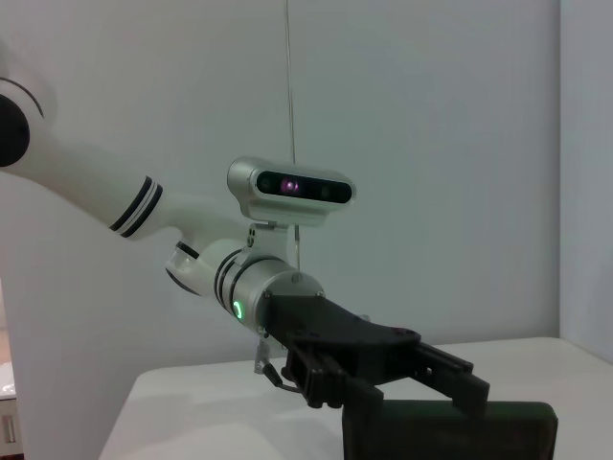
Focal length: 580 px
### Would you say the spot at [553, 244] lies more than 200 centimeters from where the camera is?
no

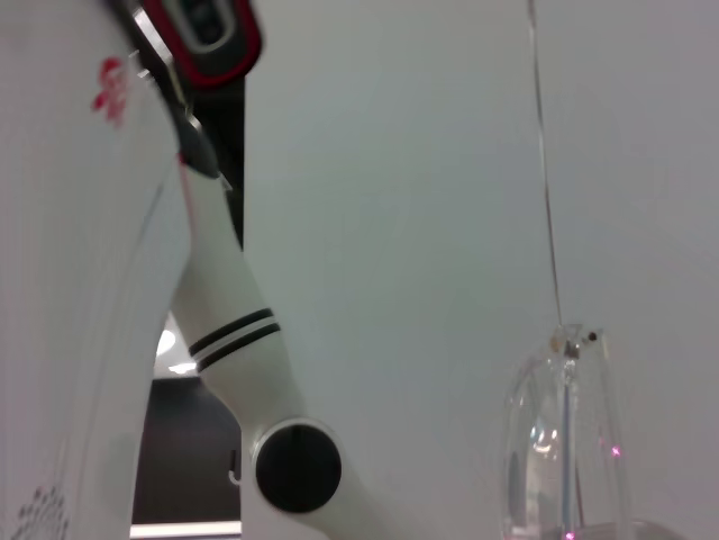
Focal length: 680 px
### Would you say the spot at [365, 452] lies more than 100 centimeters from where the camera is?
no

